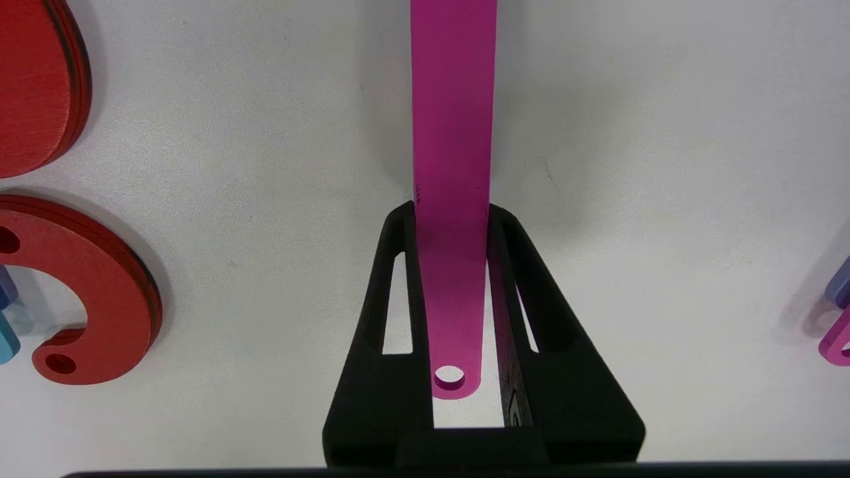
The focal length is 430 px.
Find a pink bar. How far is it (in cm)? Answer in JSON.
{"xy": [453, 24], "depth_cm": 9.0}
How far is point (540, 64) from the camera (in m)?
0.12
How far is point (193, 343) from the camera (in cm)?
15.6
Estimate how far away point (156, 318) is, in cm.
14.6
